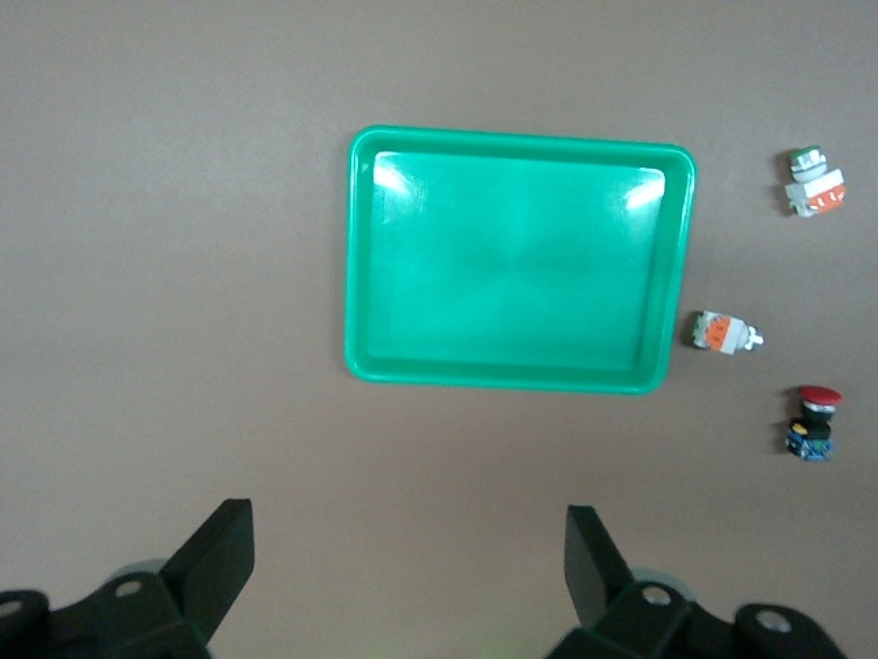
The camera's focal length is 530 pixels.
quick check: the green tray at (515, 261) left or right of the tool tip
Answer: right
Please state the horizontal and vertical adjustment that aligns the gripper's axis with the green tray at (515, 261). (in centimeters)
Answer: right: 8.4 cm, then up: 10.4 cm
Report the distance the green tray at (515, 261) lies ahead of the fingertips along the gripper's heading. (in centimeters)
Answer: 40.0 cm
